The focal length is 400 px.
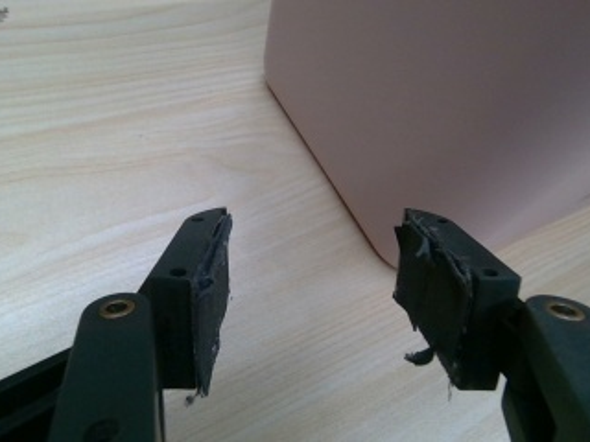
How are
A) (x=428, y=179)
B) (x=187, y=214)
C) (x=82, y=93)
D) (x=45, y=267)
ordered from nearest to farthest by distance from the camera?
1. (x=428, y=179)
2. (x=45, y=267)
3. (x=187, y=214)
4. (x=82, y=93)

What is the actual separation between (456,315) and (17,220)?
0.512 feet

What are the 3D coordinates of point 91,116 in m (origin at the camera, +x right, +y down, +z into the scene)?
(-0.096, -0.049, 0.184)

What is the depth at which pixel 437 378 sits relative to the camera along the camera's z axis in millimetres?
150

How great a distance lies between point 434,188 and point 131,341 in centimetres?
9.3

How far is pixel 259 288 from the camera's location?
0.509ft

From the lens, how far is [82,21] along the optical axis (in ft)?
0.722

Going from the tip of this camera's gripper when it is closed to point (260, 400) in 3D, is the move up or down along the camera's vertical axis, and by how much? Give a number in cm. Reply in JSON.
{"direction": "down", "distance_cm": 5.3}

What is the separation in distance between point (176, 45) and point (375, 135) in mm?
142

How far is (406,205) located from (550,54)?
0.067 metres

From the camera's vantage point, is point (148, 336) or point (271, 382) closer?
point (148, 336)

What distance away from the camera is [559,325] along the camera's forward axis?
6.6 cm

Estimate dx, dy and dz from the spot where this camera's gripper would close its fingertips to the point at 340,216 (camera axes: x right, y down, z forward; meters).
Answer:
(0.014, -0.010, 0.068)

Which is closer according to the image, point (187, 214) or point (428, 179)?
point (428, 179)

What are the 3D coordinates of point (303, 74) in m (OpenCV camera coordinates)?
(0.004, -0.066, 0.181)

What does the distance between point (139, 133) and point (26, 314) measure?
0.299 feet

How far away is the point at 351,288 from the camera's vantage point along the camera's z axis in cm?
16.4

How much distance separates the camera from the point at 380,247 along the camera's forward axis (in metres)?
0.169

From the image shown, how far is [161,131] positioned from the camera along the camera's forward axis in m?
0.188

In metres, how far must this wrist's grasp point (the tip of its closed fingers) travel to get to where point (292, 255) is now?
0.053

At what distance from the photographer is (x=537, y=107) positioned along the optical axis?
10.3 cm

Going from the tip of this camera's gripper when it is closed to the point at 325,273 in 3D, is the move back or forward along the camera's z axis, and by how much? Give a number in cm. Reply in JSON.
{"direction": "forward", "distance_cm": 5.1}

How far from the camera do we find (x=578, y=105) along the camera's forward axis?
101 mm

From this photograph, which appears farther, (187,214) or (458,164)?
(187,214)

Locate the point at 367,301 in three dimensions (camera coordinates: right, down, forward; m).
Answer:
(0.029, 0.032, 0.162)

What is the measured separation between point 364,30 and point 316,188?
0.077 metres

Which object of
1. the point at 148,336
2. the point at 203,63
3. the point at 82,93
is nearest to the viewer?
the point at 148,336
